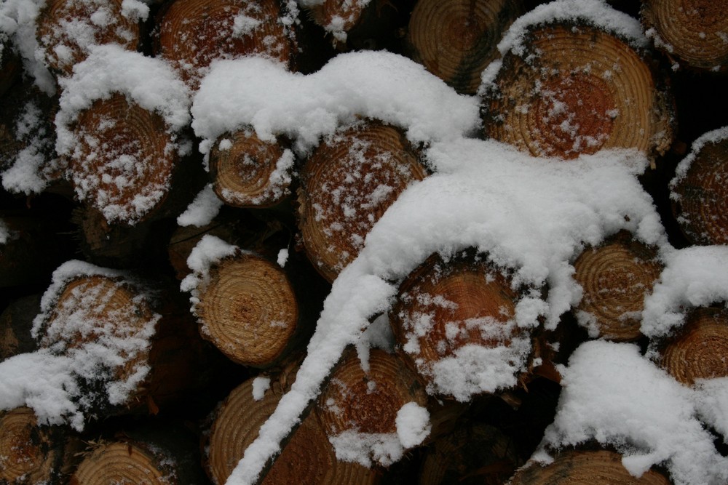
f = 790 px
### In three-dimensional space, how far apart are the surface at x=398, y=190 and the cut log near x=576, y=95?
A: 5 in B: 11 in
B

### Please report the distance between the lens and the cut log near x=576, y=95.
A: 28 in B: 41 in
B

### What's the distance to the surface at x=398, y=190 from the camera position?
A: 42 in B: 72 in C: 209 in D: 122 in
A

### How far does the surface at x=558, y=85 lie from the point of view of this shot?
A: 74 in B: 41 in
B

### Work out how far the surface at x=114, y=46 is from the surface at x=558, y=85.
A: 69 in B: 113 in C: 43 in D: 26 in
D

